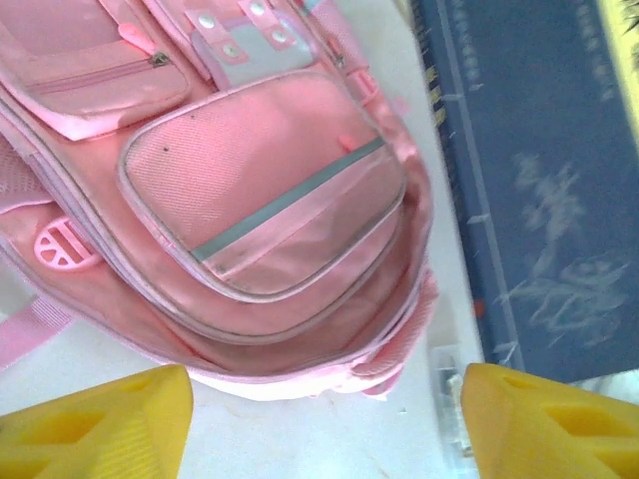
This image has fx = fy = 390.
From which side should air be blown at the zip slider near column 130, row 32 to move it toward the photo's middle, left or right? Left
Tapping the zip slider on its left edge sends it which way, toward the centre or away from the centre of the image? Toward the centre
